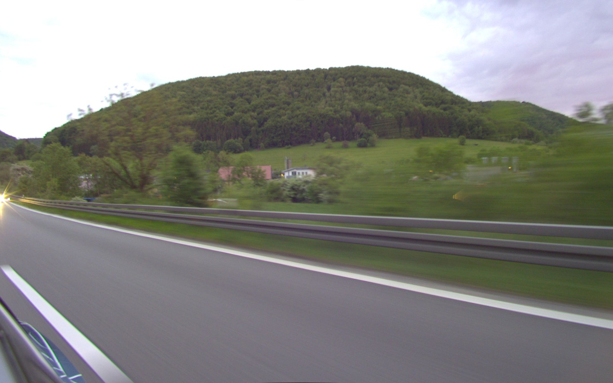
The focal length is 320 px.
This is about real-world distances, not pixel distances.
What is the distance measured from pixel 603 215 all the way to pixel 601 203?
31 centimetres

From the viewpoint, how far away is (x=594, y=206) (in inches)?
272

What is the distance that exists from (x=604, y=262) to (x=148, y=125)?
37.7m

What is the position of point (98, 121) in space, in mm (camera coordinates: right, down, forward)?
(-17801, -5891, 27854)

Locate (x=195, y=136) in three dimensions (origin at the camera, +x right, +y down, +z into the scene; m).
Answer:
(-11.88, -5.86, 35.59)

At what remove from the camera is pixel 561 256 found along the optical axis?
172 inches

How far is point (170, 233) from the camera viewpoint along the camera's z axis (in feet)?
37.4

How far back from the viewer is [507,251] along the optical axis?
4783mm

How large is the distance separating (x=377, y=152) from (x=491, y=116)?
215 inches

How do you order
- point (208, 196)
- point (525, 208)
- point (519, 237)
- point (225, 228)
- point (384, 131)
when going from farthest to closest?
point (208, 196) → point (384, 131) → point (225, 228) → point (525, 208) → point (519, 237)

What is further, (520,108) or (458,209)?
(520,108)

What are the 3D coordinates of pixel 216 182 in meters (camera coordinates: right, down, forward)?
(-9.26, -0.89, 34.78)

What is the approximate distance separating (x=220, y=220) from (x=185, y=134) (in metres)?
28.8

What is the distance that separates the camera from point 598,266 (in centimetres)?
411

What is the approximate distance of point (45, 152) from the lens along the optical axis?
65.5 m

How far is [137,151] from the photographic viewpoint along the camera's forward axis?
35113 mm

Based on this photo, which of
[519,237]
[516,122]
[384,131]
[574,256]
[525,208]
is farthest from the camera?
[516,122]

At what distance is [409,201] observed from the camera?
1021cm

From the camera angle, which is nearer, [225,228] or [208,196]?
[225,228]

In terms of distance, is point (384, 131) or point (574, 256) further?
point (384, 131)

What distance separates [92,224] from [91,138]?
16.8m

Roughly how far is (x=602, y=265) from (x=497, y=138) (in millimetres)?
11219

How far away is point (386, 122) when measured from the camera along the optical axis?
10941 mm
